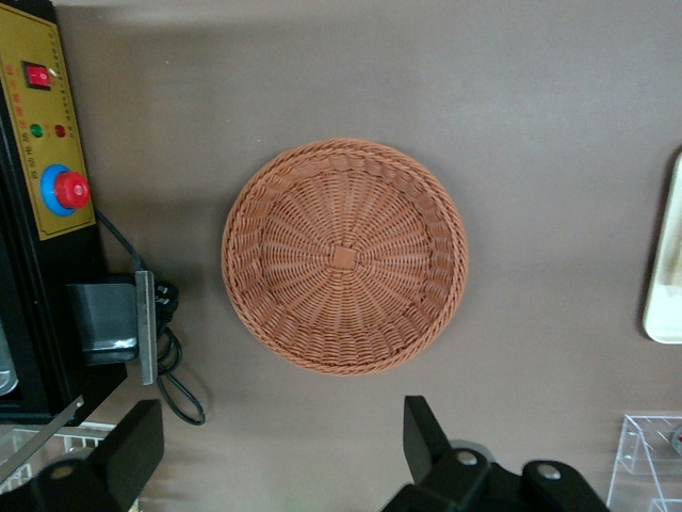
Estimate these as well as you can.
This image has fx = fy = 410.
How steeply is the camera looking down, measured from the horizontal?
around 74 degrees

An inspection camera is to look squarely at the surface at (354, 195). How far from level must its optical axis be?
around 89 degrees

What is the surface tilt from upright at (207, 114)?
around 90 degrees

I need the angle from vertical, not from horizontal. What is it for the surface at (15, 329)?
around 88 degrees

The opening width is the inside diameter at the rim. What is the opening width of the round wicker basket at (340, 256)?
around 27.4 cm

